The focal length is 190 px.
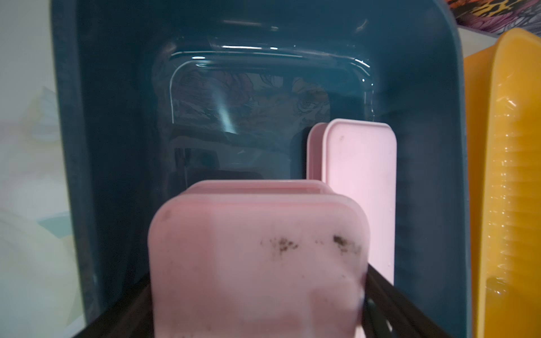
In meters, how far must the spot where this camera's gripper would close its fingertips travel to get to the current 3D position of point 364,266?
0.046

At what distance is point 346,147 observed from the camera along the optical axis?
164 mm

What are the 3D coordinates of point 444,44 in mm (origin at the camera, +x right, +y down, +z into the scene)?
(134, -83, 141)

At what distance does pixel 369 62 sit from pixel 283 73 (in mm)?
88

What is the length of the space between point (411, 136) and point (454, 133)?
0.029 meters

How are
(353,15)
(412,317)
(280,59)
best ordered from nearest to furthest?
(412,317)
(353,15)
(280,59)

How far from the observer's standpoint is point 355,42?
6.57 inches

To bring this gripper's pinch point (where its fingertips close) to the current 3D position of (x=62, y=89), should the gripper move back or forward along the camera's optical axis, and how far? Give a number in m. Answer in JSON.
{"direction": "back", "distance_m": 0.020}

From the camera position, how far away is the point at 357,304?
7.7 centimetres

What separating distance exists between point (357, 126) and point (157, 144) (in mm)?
165

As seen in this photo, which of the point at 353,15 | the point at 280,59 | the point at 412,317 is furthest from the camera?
the point at 280,59

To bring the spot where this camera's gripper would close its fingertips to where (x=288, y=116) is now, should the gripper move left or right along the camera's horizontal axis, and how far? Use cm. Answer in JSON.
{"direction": "right", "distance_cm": 2.2}

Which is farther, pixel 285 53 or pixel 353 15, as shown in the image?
pixel 285 53

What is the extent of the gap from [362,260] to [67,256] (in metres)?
0.180

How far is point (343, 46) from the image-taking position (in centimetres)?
17.0

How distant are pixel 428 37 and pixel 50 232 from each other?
29.7cm

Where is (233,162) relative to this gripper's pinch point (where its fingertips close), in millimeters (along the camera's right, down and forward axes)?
(-27, -51, 64)

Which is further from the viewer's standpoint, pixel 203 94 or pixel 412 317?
pixel 203 94

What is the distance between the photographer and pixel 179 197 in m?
0.072

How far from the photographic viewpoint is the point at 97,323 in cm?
6.3

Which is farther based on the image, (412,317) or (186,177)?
(186,177)

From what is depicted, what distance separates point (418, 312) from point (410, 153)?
0.492 ft

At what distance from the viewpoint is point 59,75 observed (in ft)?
0.245

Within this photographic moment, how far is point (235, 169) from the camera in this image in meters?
0.160

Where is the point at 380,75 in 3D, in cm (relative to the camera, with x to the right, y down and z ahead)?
(11.4, -8.1, 18.5)

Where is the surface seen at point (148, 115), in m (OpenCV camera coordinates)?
(-0.084, -0.033, 0.137)

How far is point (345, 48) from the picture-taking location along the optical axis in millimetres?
173
